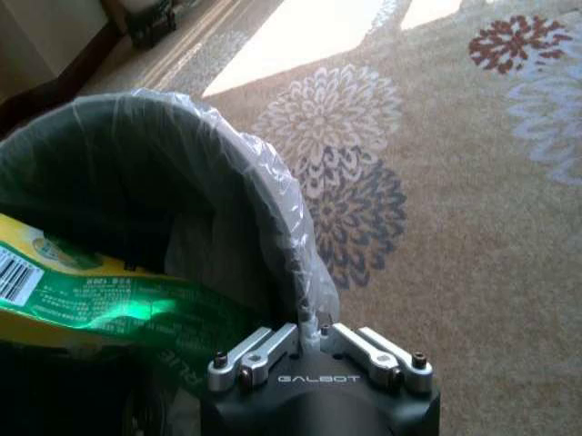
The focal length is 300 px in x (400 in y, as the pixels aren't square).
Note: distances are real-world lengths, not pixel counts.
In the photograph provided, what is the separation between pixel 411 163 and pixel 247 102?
0.590m

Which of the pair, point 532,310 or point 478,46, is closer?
point 532,310

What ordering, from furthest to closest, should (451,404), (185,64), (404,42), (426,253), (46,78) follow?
(46,78) → (185,64) → (404,42) → (426,253) → (451,404)

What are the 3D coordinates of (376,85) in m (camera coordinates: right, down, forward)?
(0.236, -0.293, 0.832)

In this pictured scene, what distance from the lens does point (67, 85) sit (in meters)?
1.686

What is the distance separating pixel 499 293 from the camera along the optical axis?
0.460 meters

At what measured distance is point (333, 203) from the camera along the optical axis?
66.1cm

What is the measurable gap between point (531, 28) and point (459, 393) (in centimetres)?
75.6

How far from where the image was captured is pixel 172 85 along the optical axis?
1304mm

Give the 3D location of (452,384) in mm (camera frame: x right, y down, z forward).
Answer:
(227, 173, 418)

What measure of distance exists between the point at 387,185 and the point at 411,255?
146mm

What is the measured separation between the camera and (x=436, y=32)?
0.879 m

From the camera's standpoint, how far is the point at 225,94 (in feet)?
3.587

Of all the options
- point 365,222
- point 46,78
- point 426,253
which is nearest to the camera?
point 426,253

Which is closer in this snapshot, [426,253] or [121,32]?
[426,253]

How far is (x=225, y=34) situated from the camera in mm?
1433

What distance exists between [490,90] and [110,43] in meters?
2.233

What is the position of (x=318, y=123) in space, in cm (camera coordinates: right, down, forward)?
(7.1, -21.1, 82.5)

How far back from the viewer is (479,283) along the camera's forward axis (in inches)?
18.78

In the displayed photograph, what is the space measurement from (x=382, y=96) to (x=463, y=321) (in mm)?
510

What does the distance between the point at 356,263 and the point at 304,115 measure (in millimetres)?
433

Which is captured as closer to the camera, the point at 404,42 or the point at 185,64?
the point at 404,42

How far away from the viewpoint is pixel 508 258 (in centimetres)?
48.2
